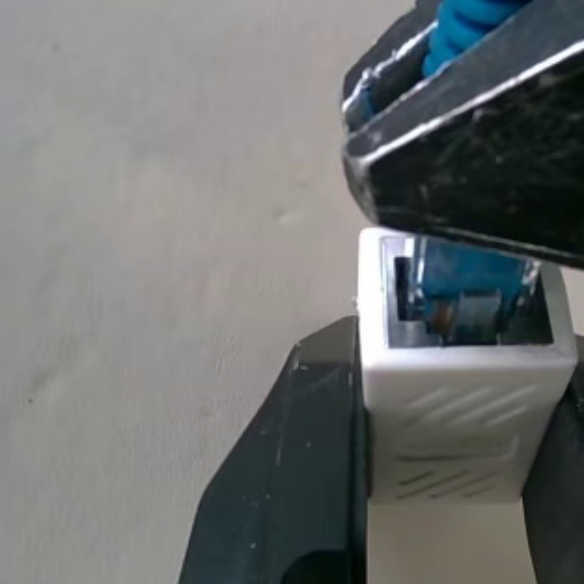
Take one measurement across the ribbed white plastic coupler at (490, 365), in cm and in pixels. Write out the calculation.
True size ≈ 2.1 cm
Edge pixels: (362, 365), (575, 365)
Apparent size = 575 - 362 = 213 px
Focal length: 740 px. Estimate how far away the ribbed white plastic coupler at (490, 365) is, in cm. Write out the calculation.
Depth = focal length · true size / apparent size = 740 · 2.1 / 213 = 7.3 cm
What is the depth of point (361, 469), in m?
0.066
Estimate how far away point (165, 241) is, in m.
0.104
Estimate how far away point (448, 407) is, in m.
0.075
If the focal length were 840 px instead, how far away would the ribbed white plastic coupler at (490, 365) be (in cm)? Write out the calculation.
Depth = focal length · true size / apparent size = 840 · 2.1 / 213 = 8.3 cm
